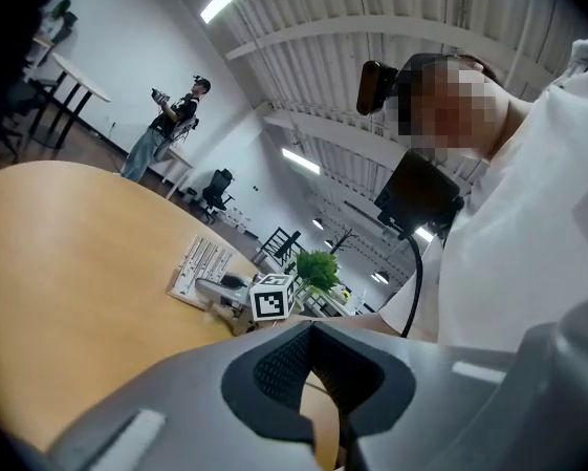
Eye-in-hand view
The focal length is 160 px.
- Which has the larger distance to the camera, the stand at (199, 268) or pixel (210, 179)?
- Pixel (210, 179)
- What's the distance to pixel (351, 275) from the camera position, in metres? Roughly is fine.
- 4.61 m
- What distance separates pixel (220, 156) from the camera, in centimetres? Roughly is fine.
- 339 cm
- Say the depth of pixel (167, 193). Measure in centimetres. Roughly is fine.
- 264 cm
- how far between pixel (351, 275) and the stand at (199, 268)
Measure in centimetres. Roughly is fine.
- 489 cm
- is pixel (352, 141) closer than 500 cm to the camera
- Yes
